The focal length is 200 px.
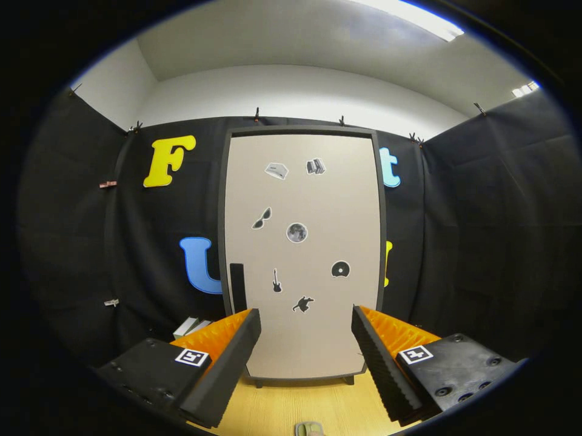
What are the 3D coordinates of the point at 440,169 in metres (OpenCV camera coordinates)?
(0.911, -0.363, 0.939)

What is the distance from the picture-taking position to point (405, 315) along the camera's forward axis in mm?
985

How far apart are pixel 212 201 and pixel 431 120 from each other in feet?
6.892

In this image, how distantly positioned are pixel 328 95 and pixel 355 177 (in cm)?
131.3

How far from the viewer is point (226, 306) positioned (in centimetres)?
39.6

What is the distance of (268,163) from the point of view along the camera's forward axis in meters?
0.440

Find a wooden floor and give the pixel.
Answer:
(302,405)

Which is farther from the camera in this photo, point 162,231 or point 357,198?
point 162,231

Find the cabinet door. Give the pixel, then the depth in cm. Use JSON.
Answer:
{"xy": [313, 338], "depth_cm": 39.2}

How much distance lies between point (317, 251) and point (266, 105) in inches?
49.92

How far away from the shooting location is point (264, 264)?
1.352 ft

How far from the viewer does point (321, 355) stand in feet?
1.262

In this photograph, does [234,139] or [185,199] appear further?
[185,199]

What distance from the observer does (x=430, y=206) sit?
3.331 feet

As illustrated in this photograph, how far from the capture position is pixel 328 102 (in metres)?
1.251

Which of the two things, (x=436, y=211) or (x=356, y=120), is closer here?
(x=436, y=211)

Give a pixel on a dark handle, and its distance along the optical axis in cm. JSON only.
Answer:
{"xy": [237, 285], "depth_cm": 40.3}

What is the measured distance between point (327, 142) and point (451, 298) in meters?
1.114

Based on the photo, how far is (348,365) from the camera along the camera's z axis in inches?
14.80

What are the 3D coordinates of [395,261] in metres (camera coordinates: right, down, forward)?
(0.611, 0.294, 1.026)
